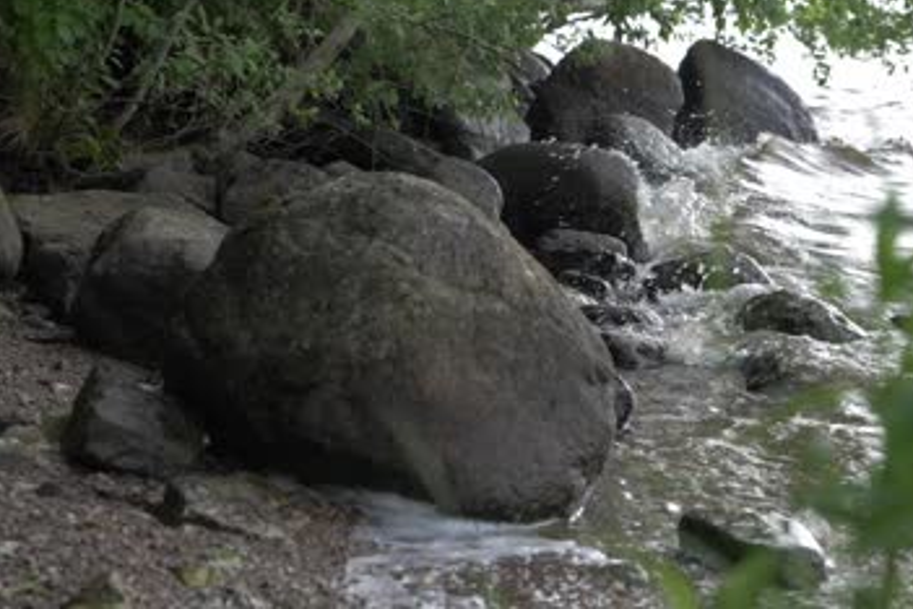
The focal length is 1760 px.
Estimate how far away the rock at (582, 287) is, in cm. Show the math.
Edge pixels: (557, 274), (609, 295)
Real size ≈ 33.4 cm
Size in pixels = sqrt((609 - 557)^2 + (295 - 274)^2) = 56 px
Distance = focal length * real size / size in pixels = 1760 * 33.4 / 56 = 1049.7 cm
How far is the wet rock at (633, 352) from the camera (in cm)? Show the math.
Edge pixels: (601, 337), (666, 355)
Real size ≈ 33.6 cm
Size in pixels = sqrt((666 - 601)^2 + (355 - 337)^2) = 67 px
Distance = focal length * real size / size in pixels = 1760 * 33.6 / 67 = 882.6 cm
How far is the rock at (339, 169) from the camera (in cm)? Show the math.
Edge pixels: (326, 172), (358, 167)
Real size ≈ 19.5 cm
Size in pixels = sqrt((358 - 326)^2 + (172 - 167)^2) = 32 px
Distance = focal length * real size / size in pixels = 1760 * 19.5 / 32 = 1072.5 cm
